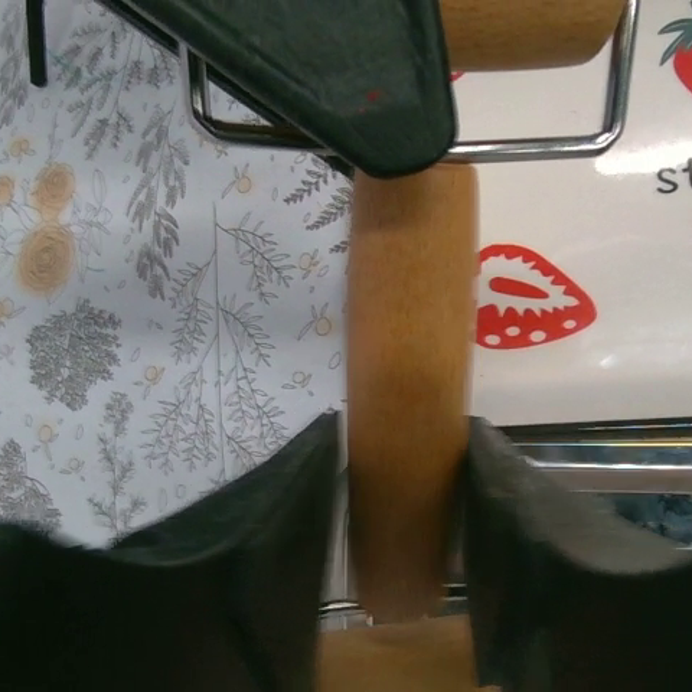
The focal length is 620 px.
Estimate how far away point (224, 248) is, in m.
0.314
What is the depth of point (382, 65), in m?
0.075
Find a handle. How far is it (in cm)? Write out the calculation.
Location: (414, 212)
Edges: (348, 389), (466, 395)
Apparent size = √((466 - 348)² + (395 - 389)²) = 118 px
Actual size ≈ 2.1 cm
Distance = focal length × actual size / apparent size = 620 × 2.1 / 118 = 11.0 cm
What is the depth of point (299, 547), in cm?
9.8
